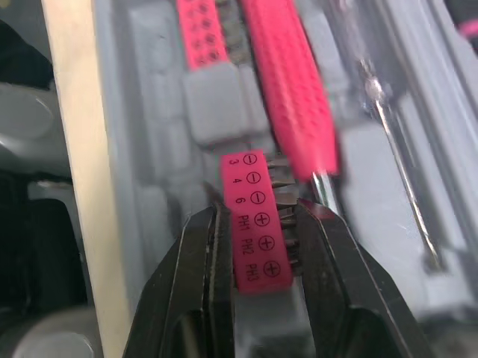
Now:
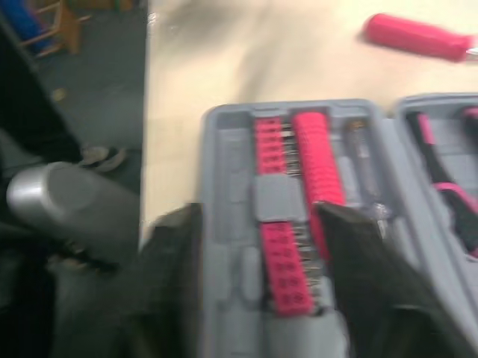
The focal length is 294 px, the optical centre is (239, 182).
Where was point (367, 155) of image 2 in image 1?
[350, 5]
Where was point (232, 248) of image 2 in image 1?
[172, 186]
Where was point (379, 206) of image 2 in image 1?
[374, 84]
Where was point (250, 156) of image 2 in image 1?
[178, 44]
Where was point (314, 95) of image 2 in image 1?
out of view
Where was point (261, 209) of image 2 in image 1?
[198, 125]
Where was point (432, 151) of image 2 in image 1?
out of view
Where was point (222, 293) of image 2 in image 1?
[165, 250]
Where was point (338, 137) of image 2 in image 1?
out of view
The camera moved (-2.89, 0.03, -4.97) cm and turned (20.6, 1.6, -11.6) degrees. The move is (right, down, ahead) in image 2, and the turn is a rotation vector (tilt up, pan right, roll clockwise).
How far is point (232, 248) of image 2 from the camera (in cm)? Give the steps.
In image 1: (172, 186)
Lens distortion: small
Without the rotation = (172, 186) rotated by (-20.6, -1.6, 11.6) degrees = (148, 281)
Parallax in x = 148 - 232 = -84 px
Pixels from centre = 148 - 239 = -91 px
Depth = (focal length * move right - pixels from centre * move ahead) / parallax = (294 * (-2.89) - (-91) * (-4.97)) / (-84) = (-849.66 - 452.27) / (-84) = -1301.93 / (-84) = 15.5 cm
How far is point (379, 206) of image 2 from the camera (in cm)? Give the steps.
In image 1: (374, 84)
Lens distortion: small
Without the rotation = (374, 84) rotated by (-20.6, -1.6, 11.6) degrees = (365, 220)
Parallax in x = 365 - 379 = -14 px
Pixels from centre = 365 - 239 = 126 px
Depth = (focal length * move right - pixels from centre * move ahead) / parallax = (294 * (-2.89) - 126 * (-4.97)) / (-14) = (-849.66 - (-626.22)) / (-14) = -223.44 / (-14) = 16.0 cm
